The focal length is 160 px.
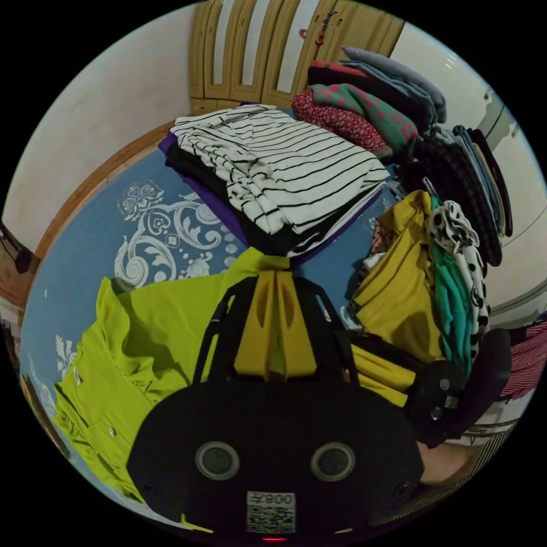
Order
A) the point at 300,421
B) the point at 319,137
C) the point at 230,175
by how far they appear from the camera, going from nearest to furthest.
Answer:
the point at 300,421
the point at 230,175
the point at 319,137

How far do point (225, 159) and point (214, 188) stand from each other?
0.046 meters

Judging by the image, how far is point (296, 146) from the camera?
9.78 inches

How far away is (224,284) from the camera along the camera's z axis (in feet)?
0.747

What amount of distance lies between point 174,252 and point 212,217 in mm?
95

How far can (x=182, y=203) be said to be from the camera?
285 mm

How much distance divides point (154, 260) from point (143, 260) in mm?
26

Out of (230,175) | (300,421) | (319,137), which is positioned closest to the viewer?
(300,421)

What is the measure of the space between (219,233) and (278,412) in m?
0.276

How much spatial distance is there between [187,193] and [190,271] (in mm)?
195

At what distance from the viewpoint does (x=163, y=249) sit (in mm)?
245

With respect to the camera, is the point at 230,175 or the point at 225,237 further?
the point at 225,237

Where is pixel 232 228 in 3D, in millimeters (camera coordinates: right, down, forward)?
(-71, -83, 256)

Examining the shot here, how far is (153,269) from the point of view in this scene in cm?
23.1

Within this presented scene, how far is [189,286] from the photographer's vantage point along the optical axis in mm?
228

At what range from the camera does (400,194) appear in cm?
38.7

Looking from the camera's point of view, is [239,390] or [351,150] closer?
[239,390]

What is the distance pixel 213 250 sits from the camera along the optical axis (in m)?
0.255

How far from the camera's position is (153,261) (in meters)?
0.236

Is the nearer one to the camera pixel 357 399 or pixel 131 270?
pixel 357 399

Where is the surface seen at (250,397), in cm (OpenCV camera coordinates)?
(-0.9, 4.2, 4.7)

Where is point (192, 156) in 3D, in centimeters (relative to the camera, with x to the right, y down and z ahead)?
(-13.9, -20.4, 20.0)

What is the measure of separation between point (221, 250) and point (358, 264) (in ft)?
0.841
